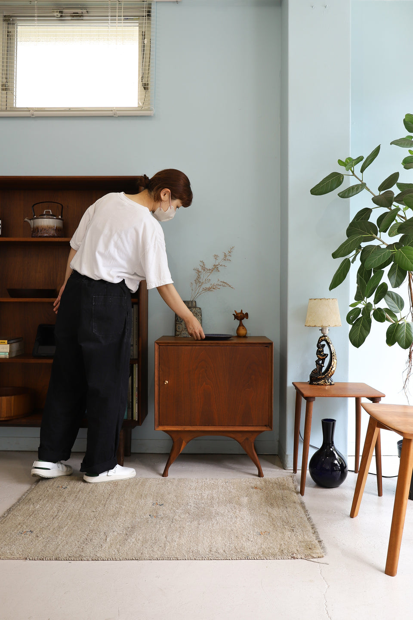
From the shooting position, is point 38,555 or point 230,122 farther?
point 230,122

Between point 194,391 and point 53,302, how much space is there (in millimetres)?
1031

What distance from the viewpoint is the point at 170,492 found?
2139 mm

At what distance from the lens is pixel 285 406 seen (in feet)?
8.51

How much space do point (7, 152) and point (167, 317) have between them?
1.51 meters

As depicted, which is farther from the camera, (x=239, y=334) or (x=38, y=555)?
(x=239, y=334)

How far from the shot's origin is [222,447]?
2785mm

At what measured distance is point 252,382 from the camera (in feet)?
7.64

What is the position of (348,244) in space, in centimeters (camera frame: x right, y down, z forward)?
(73, -34, 223)

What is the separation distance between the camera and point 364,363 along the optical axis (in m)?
2.81

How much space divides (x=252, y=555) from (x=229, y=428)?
30.8 inches

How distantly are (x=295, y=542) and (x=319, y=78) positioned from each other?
8.04 feet

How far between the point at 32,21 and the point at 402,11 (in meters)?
2.43

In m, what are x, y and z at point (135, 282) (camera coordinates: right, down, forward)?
(-0.38, -0.15, 2.32)

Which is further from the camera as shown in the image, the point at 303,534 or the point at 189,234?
the point at 189,234

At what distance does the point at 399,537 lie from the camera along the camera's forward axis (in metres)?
1.47

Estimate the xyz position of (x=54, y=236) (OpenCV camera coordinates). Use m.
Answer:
(-0.91, -0.44, 2.59)

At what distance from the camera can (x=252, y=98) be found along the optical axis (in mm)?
2795

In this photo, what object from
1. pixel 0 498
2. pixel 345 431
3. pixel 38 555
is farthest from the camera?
pixel 345 431

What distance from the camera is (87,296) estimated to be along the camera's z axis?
7.03ft

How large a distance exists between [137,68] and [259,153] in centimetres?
99

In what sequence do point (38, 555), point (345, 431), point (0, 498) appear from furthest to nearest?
point (345, 431)
point (0, 498)
point (38, 555)

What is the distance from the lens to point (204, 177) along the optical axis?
111 inches
